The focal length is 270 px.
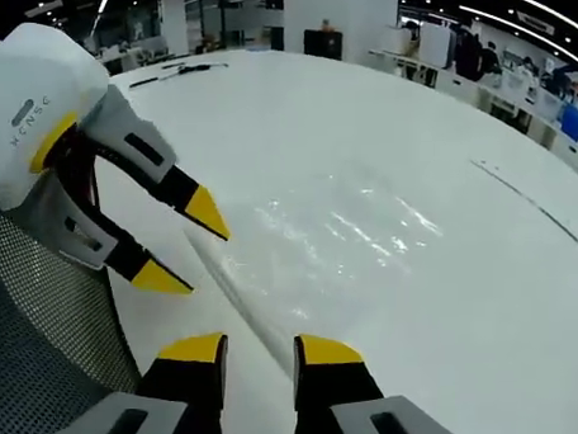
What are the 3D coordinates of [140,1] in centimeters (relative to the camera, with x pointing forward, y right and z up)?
(333.0, -280.3, 423.6)

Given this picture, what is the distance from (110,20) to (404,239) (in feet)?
19.73

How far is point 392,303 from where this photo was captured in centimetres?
20.6

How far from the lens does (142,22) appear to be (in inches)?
142.05

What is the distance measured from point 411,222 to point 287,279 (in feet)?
0.53

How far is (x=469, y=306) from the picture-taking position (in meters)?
0.20

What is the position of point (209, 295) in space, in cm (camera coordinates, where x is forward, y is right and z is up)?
(20.4, -6.3, -6.4)

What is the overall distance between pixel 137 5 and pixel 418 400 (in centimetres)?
611.9

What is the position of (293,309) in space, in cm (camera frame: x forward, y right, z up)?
(20.1, 0.5, -7.2)

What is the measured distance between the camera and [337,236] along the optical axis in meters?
0.26

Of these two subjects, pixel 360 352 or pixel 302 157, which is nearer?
pixel 360 352

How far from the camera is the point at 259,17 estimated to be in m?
4.18

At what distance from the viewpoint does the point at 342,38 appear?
2.08m

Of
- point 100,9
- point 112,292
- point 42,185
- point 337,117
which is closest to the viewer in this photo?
point 42,185

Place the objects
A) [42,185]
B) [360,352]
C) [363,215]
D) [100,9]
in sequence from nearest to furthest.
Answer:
[42,185] → [360,352] → [363,215] → [100,9]

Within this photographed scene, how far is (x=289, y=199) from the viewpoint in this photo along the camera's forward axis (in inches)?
11.98

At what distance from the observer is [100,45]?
3.42 metres

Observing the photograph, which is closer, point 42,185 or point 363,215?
point 42,185

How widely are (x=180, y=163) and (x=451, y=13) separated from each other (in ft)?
17.57

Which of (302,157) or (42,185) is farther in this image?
(302,157)

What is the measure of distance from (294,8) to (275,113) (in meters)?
2.57

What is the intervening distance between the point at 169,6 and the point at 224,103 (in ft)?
17.83

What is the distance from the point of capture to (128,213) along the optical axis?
269 mm
